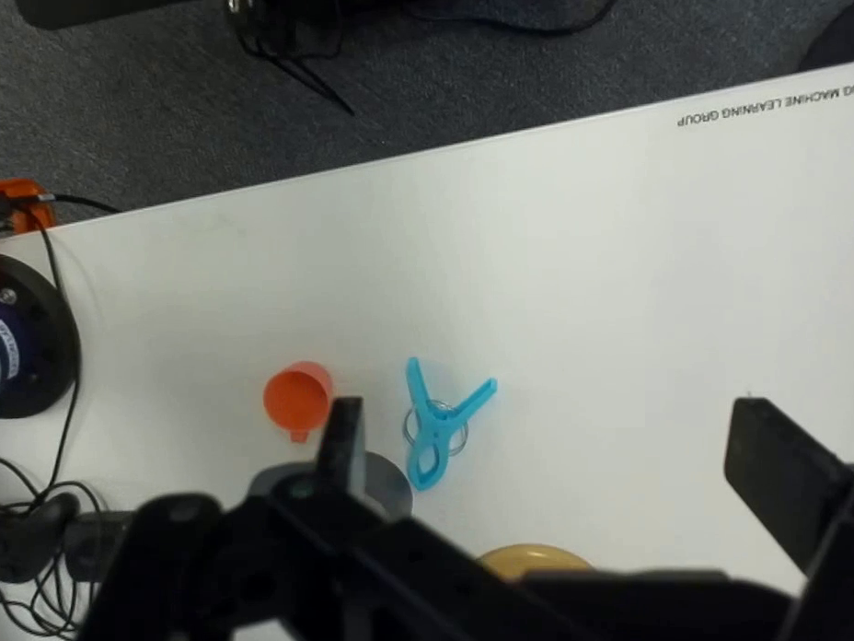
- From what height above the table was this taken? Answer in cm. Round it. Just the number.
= 56
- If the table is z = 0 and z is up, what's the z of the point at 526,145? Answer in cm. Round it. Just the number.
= 0
